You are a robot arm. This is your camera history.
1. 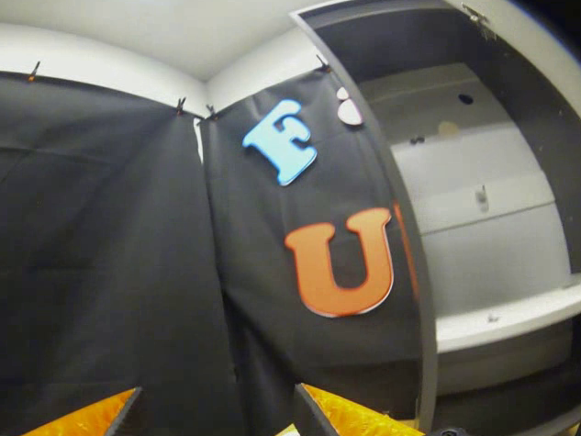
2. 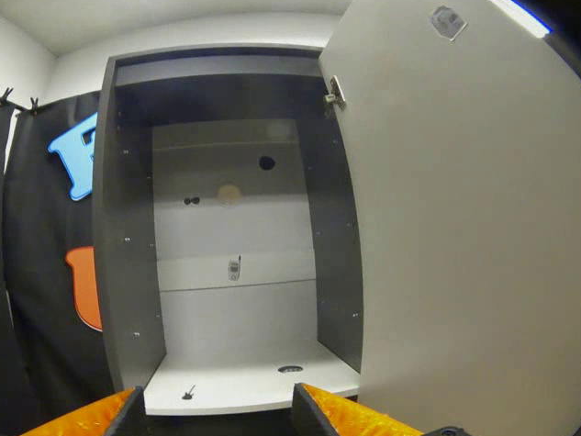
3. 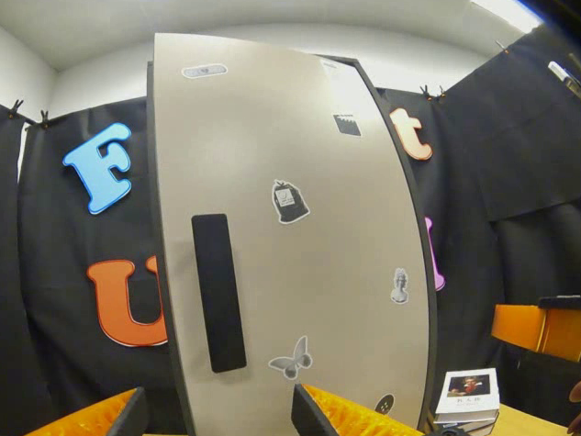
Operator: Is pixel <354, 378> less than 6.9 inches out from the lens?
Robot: Nope.
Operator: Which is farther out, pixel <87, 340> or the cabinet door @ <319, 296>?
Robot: Pixel <87, 340>.
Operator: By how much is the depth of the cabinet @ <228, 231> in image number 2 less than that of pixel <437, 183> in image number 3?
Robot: 14.4 inches.
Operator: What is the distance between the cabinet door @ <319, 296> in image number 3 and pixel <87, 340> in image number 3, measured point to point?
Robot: 27.3 inches.
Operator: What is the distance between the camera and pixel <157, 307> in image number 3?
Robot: 25.6 inches.
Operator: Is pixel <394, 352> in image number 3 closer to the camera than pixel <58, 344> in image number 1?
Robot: Yep.
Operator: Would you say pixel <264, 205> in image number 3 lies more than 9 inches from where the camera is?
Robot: Yep.
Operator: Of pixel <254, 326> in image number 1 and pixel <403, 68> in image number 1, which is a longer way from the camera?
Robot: Pixel <254, 326> in image number 1.
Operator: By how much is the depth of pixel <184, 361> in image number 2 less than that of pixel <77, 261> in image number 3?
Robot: 6.3 inches.
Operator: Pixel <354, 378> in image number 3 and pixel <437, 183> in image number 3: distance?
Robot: 36.1 inches.
